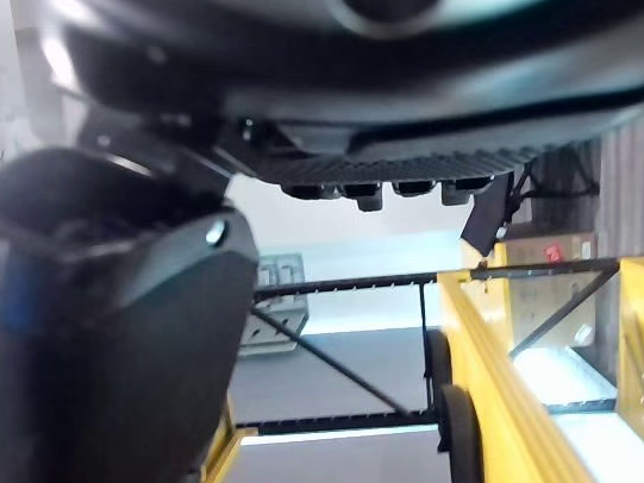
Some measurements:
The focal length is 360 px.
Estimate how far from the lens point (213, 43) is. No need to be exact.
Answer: about 5 centimetres
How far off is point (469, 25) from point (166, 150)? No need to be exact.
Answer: about 5 centimetres
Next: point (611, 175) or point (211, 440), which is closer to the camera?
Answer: point (211, 440)
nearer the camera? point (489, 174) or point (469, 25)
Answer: point (469, 25)
